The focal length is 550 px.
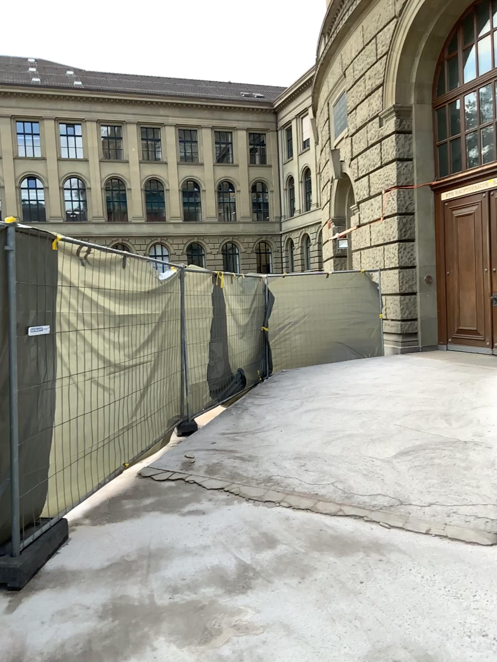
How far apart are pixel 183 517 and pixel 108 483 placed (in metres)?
1.06

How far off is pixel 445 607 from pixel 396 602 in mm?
231

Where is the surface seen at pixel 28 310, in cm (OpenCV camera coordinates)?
(-127, -11, 317)

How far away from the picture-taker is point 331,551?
10.9 ft

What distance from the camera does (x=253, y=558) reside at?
10.6 ft

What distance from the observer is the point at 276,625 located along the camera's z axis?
256cm

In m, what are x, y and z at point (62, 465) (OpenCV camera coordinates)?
(-1.25, 0.91, 3.68)

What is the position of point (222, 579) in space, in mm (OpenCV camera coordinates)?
(-147, 1367, 3010)

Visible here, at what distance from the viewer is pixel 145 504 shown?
4.15 m

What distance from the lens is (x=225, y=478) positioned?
461 centimetres

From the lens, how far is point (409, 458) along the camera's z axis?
4.82 meters

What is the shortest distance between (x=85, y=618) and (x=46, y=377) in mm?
1359

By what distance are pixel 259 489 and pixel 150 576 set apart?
145cm

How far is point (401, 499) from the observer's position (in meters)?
4.02

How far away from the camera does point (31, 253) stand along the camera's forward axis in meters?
3.16

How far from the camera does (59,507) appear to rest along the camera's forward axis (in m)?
3.62
